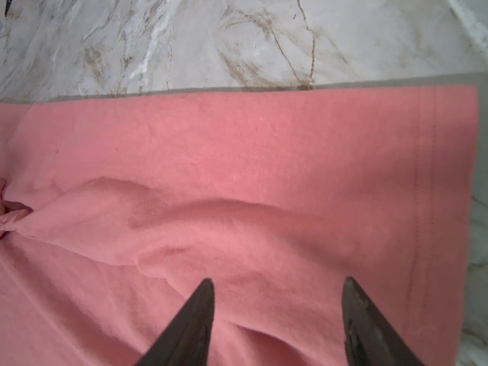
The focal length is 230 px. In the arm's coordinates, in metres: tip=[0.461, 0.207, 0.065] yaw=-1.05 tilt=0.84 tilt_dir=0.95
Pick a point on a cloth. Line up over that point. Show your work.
Cloth: pixel (270, 192)
Spot straight below the gripper: (304, 273)
Offset right in the image: about -0.021 m
Offset up in the image: about 0.042 m
Image right, in the arm's axes = (cos(yaw), sin(yaw)) = (cos(-1.05), sin(-1.05)) = (0.498, -0.867)
Image up, in the arm's axes = (-sin(yaw), cos(yaw)) = (0.867, 0.498)
Move = offset right * image right + offset up * image up = -0.021 * (0.498, -0.867) + 0.042 * (0.867, 0.498) = (0.026, 0.039) m
Goal = tip + move = (0.461, 0.207) + (0.026, 0.039) = (0.487, 0.246) m
Distance to move = sqrt(0.026^2 + 0.039^2) = 0.047 m
Already lined up (within 0.02 m)? 0.047 >= 0.02, so no
